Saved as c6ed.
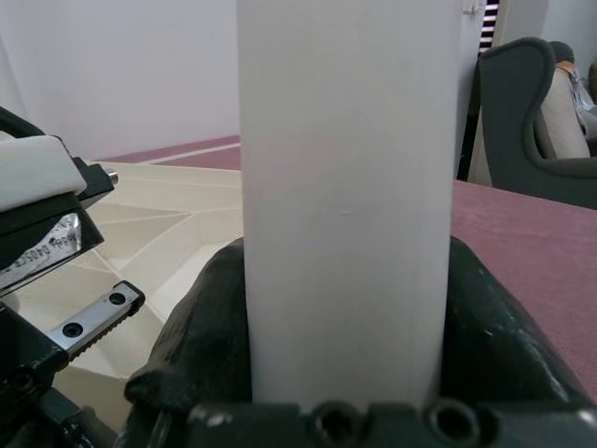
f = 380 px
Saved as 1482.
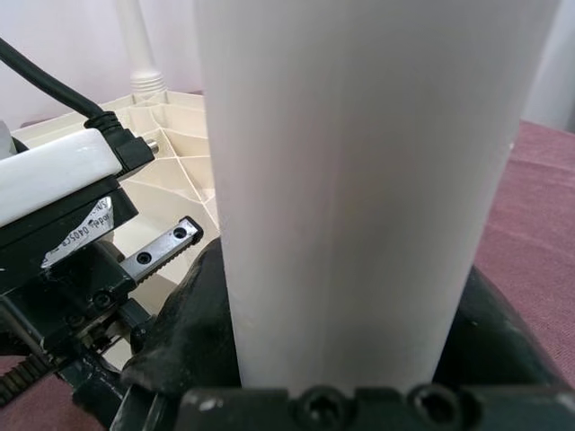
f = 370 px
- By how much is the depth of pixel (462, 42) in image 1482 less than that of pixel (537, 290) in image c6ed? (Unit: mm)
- 245 millimeters.
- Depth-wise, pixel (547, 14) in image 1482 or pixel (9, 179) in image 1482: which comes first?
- Pixel (547, 14) in image 1482.
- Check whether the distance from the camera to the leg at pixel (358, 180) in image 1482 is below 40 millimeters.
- No.
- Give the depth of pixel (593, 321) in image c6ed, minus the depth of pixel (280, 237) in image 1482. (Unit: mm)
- 199 millimeters.
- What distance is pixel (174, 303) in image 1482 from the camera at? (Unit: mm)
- 64 millimeters.
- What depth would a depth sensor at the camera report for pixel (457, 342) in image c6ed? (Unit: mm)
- 60 millimeters.
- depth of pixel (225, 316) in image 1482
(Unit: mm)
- 62 millimeters.
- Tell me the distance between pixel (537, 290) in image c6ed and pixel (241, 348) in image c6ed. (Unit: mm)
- 300 millimeters.
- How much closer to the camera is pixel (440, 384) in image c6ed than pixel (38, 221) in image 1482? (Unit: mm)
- 32 millimeters.
